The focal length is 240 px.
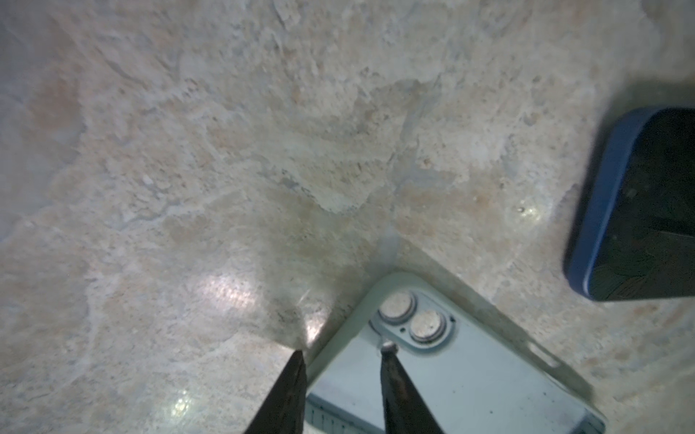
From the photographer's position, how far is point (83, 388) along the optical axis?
0.314 feet

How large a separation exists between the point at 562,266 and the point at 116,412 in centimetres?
19.7

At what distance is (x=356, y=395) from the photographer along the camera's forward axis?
0.109 metres

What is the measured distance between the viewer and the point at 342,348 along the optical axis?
9.8 centimetres

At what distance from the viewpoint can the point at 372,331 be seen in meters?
0.101

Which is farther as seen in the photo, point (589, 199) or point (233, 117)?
point (589, 199)

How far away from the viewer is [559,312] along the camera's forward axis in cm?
11.3

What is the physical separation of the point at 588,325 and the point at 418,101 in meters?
0.129

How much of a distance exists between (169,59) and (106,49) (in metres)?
0.017

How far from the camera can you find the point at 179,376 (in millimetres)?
99

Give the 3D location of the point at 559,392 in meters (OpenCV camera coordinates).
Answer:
(0.109, 0.079, 0.122)

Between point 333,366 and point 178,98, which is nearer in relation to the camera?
point 178,98

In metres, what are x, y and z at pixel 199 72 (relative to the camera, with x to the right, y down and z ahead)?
(-0.043, -0.043, 0.074)

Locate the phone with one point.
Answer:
(647, 210)

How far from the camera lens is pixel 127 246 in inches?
3.31

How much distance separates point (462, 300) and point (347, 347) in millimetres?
52

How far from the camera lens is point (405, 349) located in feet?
0.345
